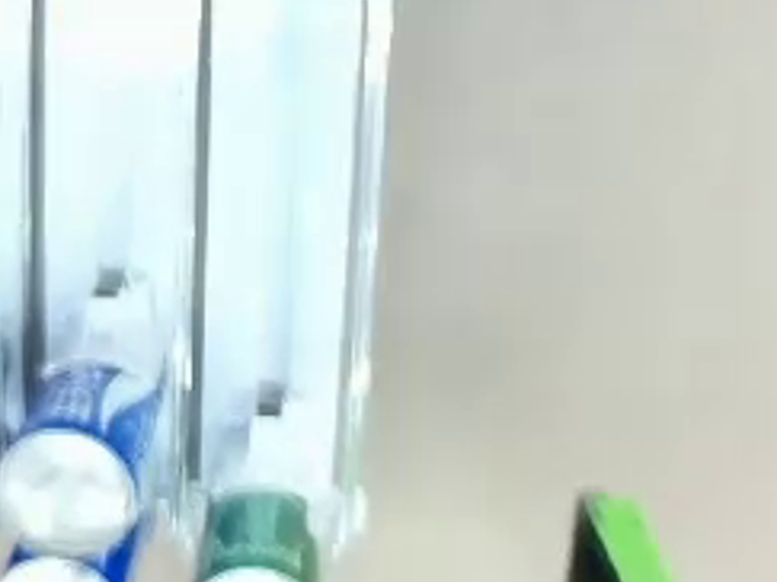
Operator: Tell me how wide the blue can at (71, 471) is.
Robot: 5.0 centimetres
